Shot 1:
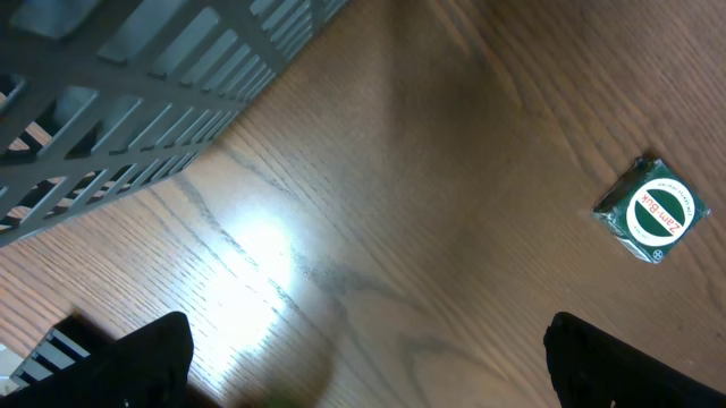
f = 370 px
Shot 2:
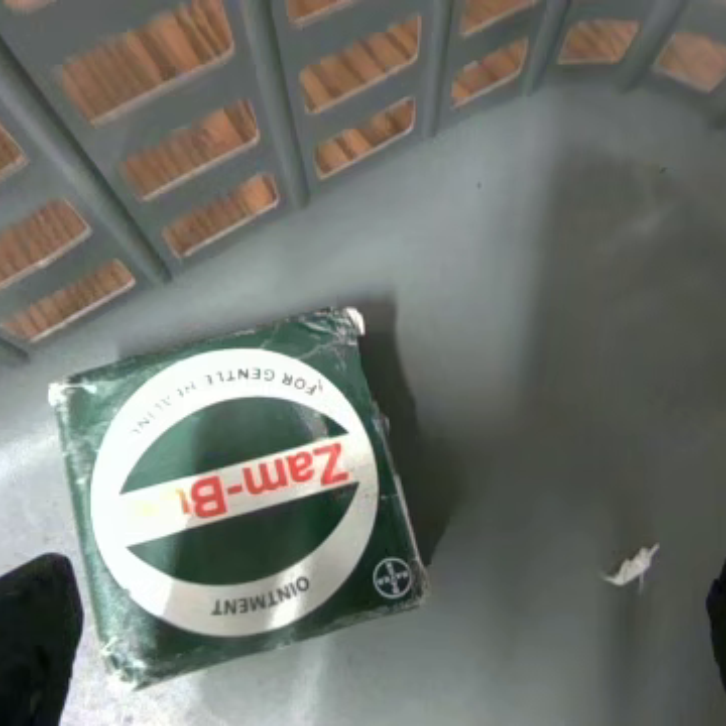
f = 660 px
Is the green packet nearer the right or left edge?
Left.
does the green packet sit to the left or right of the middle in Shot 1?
Right.
